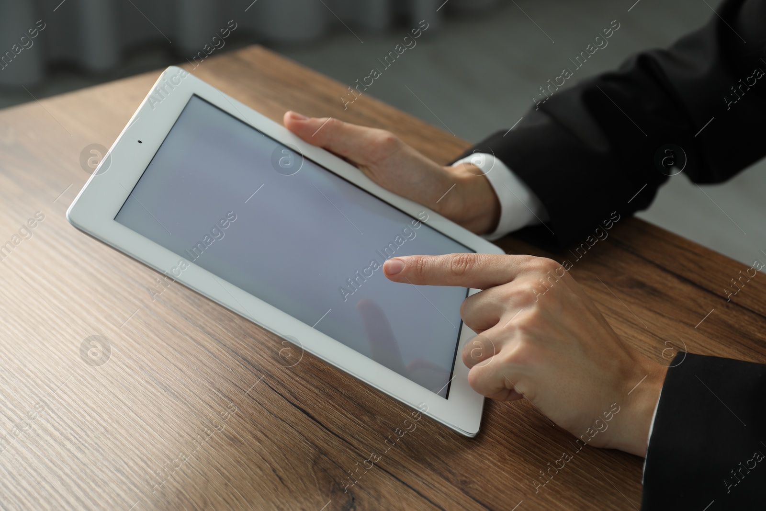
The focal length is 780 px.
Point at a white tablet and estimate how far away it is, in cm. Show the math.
Pixel: (284, 241)
Edges: (122, 134), (480, 398)
Size in the image = √((480 - 122)² + (398 - 134)²) = 445 px
Real size ≈ 22.5 cm
Depth = focal length × real size / size in the image = 780 × 22.5 / 445 = 39.4 cm
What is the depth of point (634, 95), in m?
0.534
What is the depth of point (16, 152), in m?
0.504
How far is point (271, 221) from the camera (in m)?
0.397
